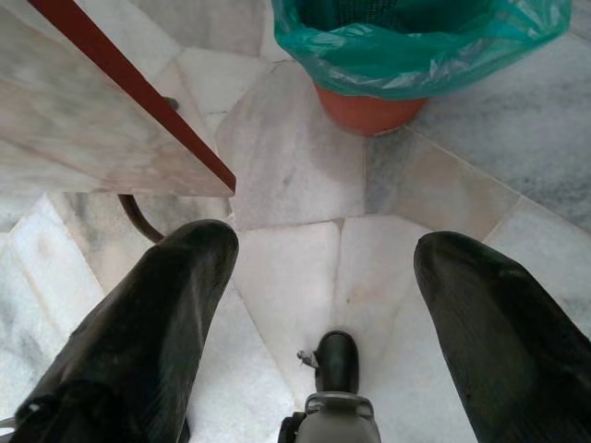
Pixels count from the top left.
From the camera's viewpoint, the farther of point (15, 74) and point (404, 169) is point (404, 169).
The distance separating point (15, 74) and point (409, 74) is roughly 34.4 cm.
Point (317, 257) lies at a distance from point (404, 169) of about 22.4 cm.
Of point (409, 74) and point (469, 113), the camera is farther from point (469, 113).
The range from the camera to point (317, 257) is 65.8 cm.
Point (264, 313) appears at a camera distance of 65.5 cm.
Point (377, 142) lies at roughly 67.4 cm from the camera.
